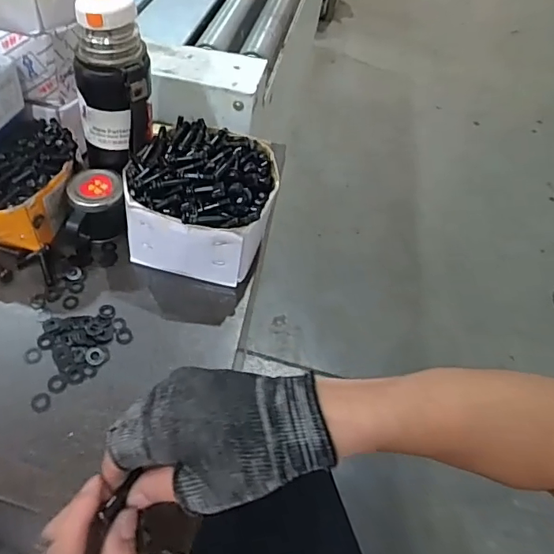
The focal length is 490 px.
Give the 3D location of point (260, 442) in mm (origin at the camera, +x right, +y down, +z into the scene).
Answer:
(-13, 90, 299)

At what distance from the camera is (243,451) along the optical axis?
296 millimetres

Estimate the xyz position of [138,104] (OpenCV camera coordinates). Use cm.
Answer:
(-13.7, -17.1, 44.4)

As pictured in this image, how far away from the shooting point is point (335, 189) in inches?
68.14

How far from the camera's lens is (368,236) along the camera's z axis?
1524 millimetres

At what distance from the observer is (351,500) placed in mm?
1163

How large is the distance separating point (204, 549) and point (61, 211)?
37.0 cm

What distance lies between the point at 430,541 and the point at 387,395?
929 millimetres

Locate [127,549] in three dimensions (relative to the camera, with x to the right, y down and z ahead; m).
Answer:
(-0.096, 0.164, 0.321)

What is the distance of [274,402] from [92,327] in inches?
8.37

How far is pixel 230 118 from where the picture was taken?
65.2cm

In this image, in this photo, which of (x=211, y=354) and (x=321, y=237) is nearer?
(x=211, y=354)

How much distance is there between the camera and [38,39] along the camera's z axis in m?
0.44

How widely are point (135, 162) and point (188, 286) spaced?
0.457ft

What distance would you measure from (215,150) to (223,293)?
0.15 meters

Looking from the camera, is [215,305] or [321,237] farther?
[321,237]

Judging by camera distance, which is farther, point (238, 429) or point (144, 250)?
point (144, 250)

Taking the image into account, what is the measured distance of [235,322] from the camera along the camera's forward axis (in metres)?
0.48

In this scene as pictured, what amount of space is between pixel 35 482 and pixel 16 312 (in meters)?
0.15

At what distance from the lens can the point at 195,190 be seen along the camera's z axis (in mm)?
462

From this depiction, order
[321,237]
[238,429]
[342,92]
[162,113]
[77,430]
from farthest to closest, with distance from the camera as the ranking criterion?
[342,92], [321,237], [162,113], [77,430], [238,429]

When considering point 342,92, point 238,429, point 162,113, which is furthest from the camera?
point 342,92

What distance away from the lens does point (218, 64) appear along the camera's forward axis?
2.153 ft
